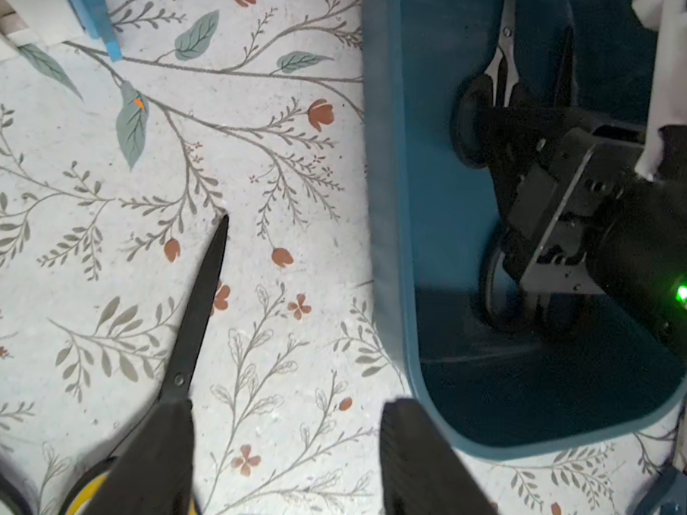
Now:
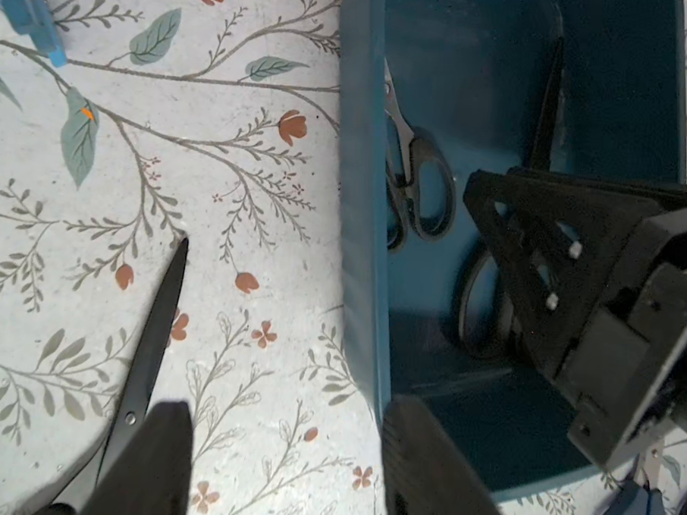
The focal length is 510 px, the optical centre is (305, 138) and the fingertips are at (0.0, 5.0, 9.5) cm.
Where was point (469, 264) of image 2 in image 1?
[493, 243]
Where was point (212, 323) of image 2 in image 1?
[251, 294]
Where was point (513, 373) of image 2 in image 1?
[540, 349]
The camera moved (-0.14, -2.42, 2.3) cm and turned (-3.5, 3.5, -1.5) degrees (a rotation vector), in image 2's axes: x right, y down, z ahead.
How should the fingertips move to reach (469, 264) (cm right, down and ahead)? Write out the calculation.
Match in image 1: (493, 243)
Lens distortion: small
Without the rotation = (493, 243) rotated by (3.5, -3.5, 1.5) degrees = (454, 213)
Shift in y = 213 - 264 = -51 px
Pixels from centre = 213 - 138 = 75 px
Depth = (focal length * move down - pixels from centre * move ahead) / shift = (510 * (-2.42) - 75 * 2.3) / (-51) = (-1234.2 - 172.5) / (-51) = -1406.7 / (-51) = 27.6 cm
Right of the camera: about 8.9 cm
Down from the camera: about 6.4 cm
From the fingertips = (right, down, depth) - fingertips = (8.9, 6.4, 27.6) - (0.0, 5.0, 9.5) = (8.9, 1.4, 18.1) cm
Would the fingertips close on that exact spot? no
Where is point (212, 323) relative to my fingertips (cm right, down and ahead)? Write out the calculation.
Match in image 1: (251, 294)
Lens distortion: small
Without the rotation = (251, 294) rotated by (3.5, -3.5, 1.5) degrees = (217, 260)
Shift in y = 260 - 323 = -63 px
Pixels from centre = 260 - 138 = 122 px
Depth = (focal length * move down - pixels from centre * move ahead) / shift = (510 * (-2.42) - 122 * 2.3) / (-63) = (-1234.2 - 280.6) / (-63) = -1514.8 / (-63) = 24.0 cm
Right of the camera: about -4.3 cm
Down from the camera: about 8.1 cm
From the fingertips = (right, down, depth) - fingertips = (-4.3, 8.1, 24.0) - (0.0, 5.0, 9.5) = (-4.3, 3.1, 14.5) cm
Would the fingertips close on that exact spot? no
